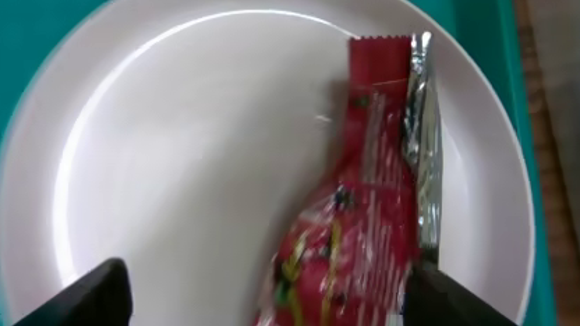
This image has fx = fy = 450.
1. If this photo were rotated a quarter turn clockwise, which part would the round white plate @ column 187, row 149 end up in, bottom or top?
top
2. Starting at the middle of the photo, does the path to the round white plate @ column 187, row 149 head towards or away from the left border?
towards
